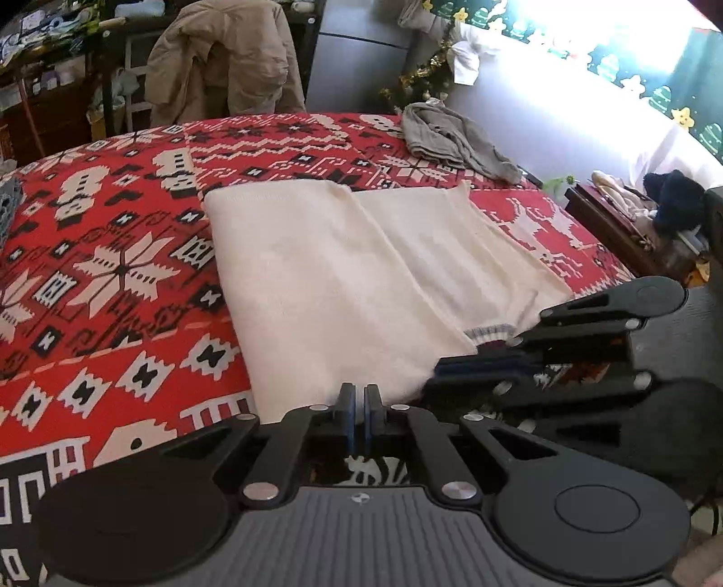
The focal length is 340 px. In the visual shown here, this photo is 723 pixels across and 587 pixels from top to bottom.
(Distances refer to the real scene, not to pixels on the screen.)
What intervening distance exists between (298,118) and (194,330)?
1.529ft

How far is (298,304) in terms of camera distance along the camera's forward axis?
0.193 m

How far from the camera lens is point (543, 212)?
446 mm

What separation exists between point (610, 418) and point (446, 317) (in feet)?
0.454

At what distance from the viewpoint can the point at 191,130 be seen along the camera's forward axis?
407 millimetres

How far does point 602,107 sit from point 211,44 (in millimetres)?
1238

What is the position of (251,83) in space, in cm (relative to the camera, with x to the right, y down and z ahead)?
(-33.6, -71.1, 81.1)

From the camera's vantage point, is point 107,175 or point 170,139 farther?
point 170,139

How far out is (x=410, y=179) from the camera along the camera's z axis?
40.2 centimetres

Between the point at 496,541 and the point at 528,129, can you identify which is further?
the point at 528,129

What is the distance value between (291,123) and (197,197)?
27.5 cm

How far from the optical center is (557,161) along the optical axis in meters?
0.971

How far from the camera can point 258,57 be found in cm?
74.3

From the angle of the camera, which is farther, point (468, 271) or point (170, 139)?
point (170, 139)

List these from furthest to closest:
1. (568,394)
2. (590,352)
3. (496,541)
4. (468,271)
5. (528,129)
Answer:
(528,129), (468,271), (590,352), (568,394), (496,541)

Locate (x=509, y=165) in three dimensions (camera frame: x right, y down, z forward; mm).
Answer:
(244, -249, 479)

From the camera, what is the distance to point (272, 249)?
8.41 inches

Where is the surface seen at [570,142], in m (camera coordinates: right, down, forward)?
(0.730, -0.604, 0.890)

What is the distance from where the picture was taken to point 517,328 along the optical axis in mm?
236

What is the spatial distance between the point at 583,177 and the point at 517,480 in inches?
47.93

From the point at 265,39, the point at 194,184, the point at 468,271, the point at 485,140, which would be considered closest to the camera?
the point at 468,271

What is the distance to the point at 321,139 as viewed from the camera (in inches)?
17.38

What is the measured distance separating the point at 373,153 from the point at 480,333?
1.079 ft
